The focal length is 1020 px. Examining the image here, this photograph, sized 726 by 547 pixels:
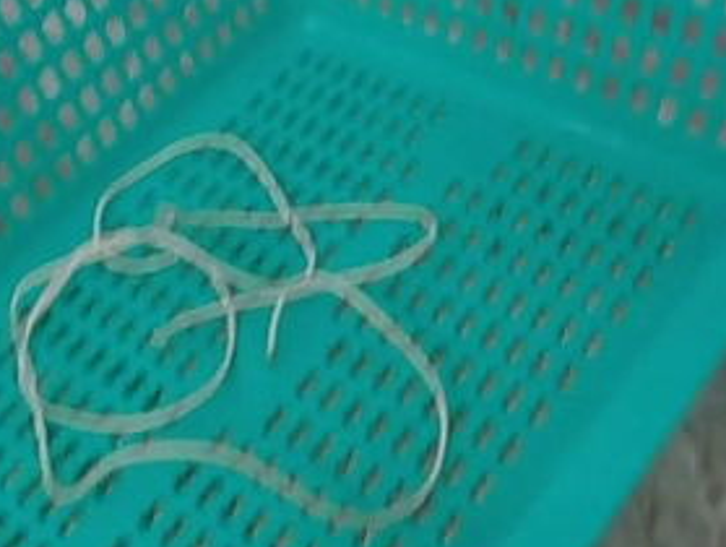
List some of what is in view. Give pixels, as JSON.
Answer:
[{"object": "pale cable", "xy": [230, 347]}]

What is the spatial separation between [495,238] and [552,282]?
0.085 feet

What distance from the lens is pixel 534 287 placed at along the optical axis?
0.323 m

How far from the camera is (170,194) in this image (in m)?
0.366

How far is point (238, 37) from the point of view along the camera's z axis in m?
0.403

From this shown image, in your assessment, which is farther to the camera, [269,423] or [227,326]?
[227,326]

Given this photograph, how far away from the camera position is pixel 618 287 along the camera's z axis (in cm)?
32.0

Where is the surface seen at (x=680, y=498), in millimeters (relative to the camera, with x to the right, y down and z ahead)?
(87, 62, 276)

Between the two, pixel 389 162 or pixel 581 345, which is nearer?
pixel 581 345

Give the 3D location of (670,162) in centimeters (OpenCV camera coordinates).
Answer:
(10.2, -3.6, 35.1)

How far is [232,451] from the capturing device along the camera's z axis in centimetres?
29.2

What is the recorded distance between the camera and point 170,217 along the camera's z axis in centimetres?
35.8

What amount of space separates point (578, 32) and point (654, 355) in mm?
198

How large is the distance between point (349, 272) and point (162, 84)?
0.108 meters

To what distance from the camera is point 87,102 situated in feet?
1.174

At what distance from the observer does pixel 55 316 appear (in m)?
0.331

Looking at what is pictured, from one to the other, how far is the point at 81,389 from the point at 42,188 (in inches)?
3.13

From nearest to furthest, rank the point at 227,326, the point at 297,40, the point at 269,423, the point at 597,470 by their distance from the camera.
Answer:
the point at 597,470 < the point at 269,423 < the point at 227,326 < the point at 297,40
